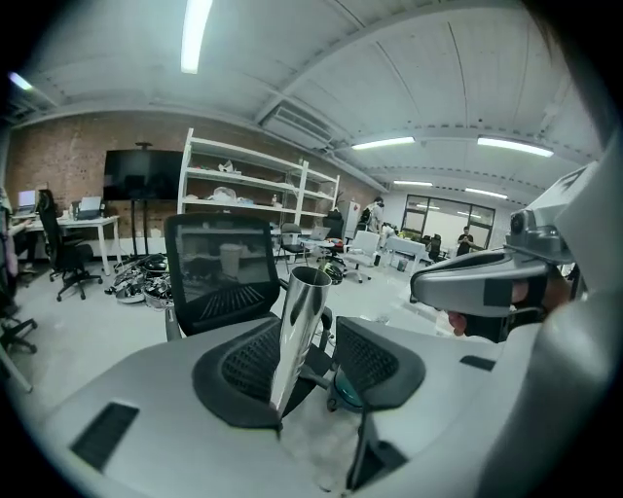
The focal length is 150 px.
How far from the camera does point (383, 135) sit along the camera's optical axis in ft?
8.331

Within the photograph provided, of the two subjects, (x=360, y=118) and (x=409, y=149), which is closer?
(x=360, y=118)

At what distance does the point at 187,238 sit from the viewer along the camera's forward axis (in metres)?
0.491

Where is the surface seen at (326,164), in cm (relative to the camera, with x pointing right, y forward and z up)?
(44.9, 405.2, 245.4)

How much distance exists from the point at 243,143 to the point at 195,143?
45.75 inches

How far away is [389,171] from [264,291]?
5.460 metres

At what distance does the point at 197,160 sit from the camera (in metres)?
2.038

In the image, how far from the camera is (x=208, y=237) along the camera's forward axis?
563mm

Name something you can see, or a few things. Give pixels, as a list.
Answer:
- wand (297,326)

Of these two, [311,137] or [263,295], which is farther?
[311,137]

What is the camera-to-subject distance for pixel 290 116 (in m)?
2.211

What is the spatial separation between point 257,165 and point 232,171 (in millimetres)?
852

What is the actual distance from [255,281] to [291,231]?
2.204 meters

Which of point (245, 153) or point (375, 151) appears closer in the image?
point (245, 153)

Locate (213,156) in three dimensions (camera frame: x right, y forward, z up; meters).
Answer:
(-1.815, 2.199, 1.699)

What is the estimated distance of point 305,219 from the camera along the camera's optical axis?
4.004 m

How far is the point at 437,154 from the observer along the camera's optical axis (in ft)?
8.426

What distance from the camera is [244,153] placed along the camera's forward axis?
211.5 centimetres
